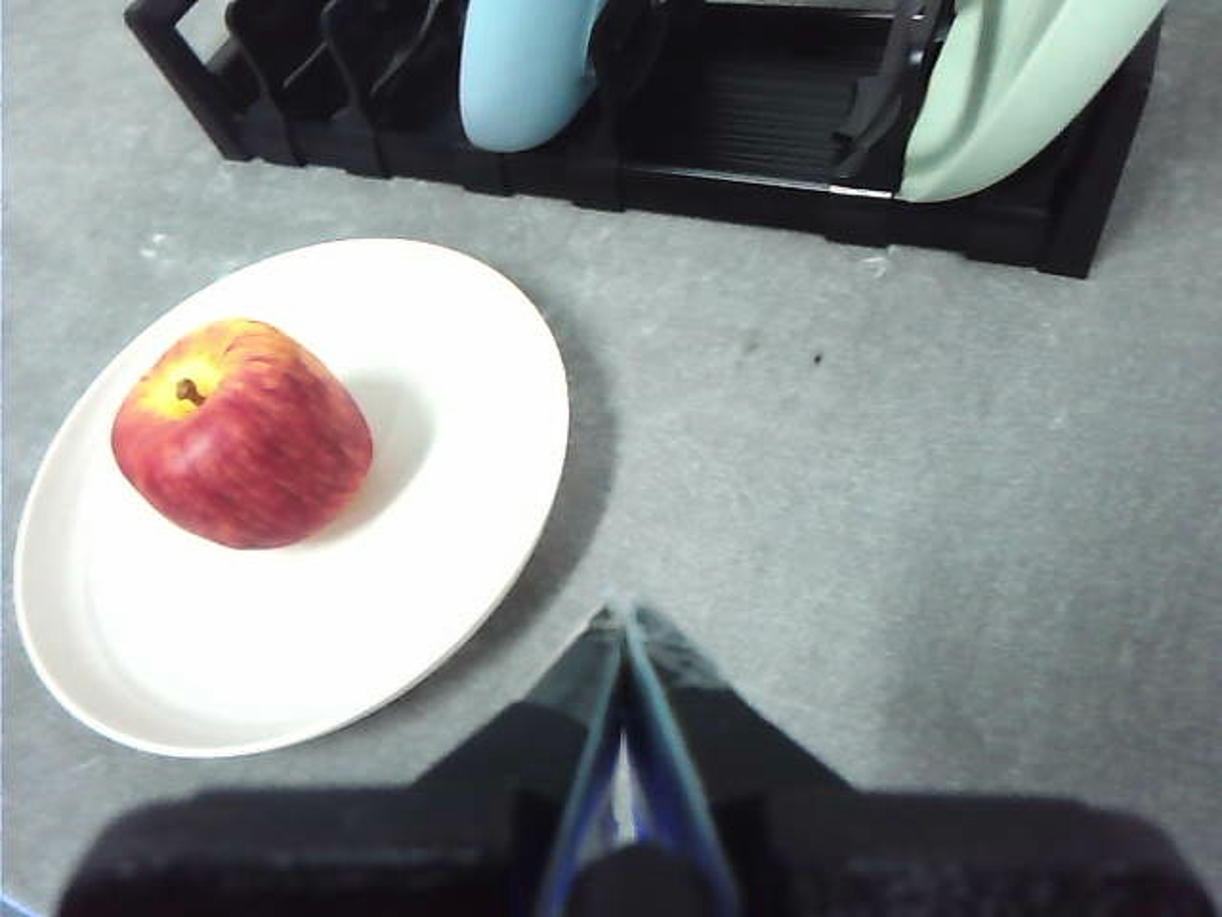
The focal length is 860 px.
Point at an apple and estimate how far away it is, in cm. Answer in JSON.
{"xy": [239, 434], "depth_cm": 25.7}
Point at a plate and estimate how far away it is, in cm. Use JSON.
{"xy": [193, 648], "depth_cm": 29.1}
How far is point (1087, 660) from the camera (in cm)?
24.0
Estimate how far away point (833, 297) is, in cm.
32.2
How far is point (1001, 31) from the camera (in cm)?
33.7
